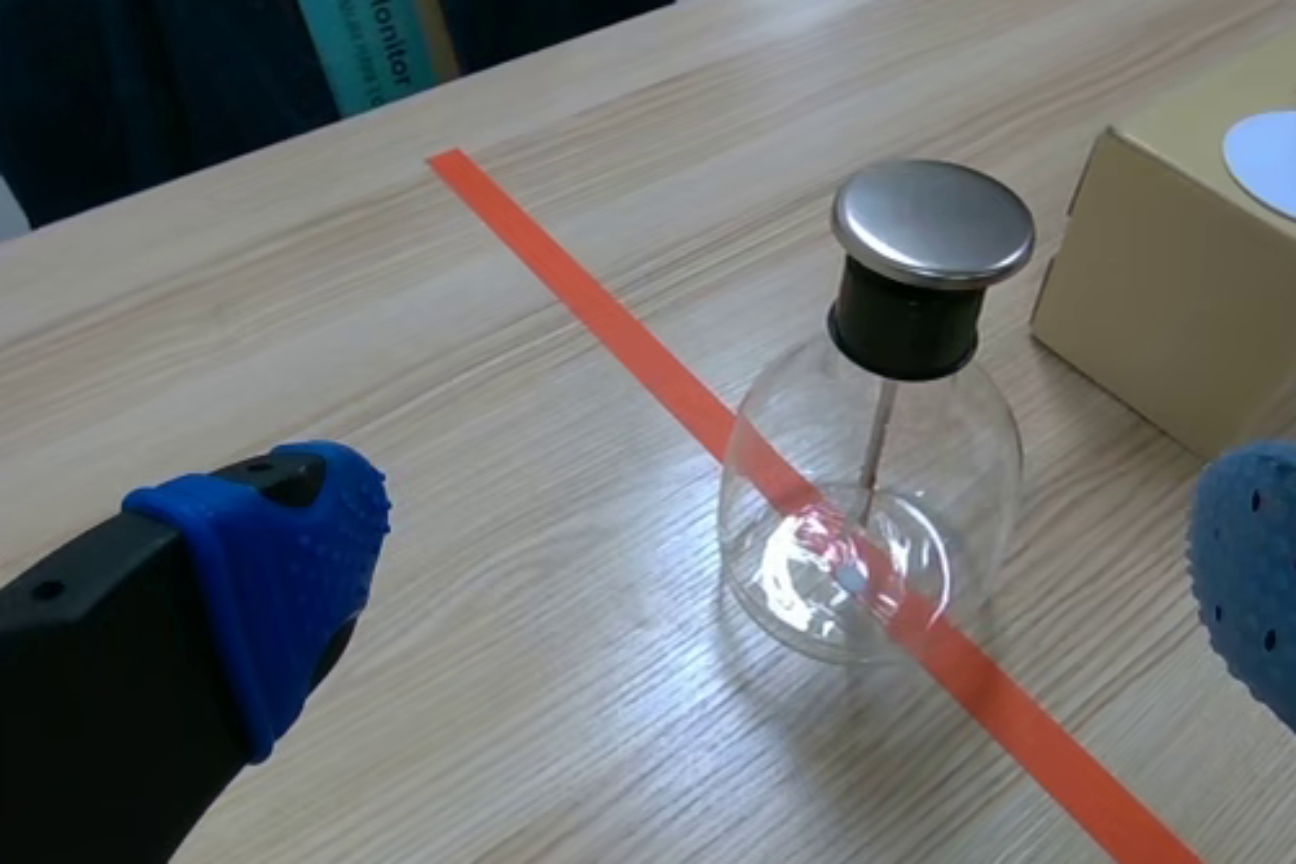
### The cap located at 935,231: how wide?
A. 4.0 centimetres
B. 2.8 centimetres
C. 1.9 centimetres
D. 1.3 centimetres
A.

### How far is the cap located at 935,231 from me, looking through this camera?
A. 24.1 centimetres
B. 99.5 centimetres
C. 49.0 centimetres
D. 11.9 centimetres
A.

